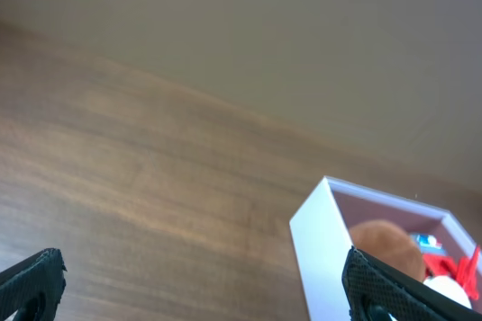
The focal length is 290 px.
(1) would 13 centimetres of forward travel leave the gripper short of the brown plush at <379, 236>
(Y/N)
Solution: Y
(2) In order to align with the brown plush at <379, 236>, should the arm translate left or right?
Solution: right
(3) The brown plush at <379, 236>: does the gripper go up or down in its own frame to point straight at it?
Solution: down
